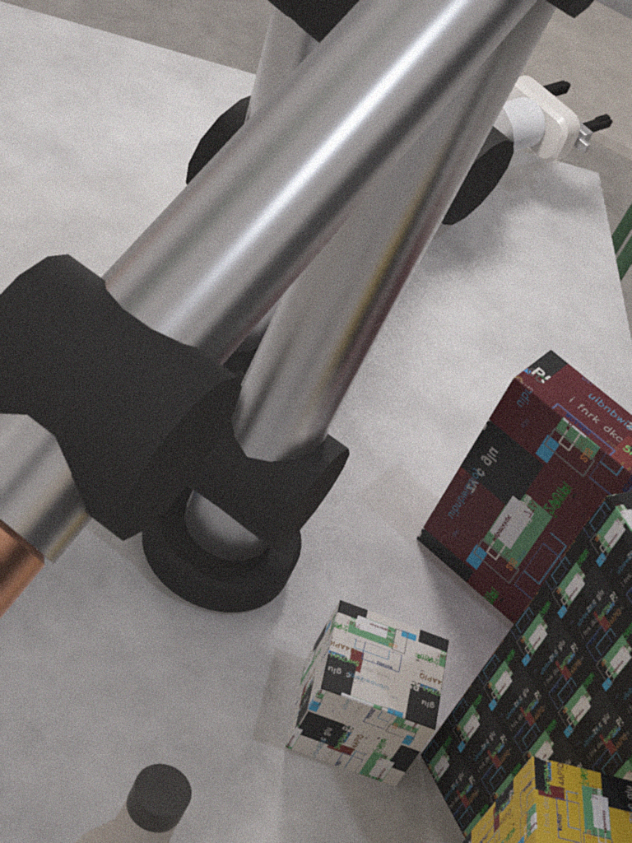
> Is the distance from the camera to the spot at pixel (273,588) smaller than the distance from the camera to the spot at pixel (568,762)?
no
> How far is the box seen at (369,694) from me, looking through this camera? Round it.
109 cm
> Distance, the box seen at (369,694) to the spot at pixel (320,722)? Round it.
4 cm
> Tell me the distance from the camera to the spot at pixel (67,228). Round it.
143 cm
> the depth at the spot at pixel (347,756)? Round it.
113 cm
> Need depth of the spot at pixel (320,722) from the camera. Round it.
111 cm
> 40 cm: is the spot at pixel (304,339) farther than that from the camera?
yes
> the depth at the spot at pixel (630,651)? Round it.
96 cm
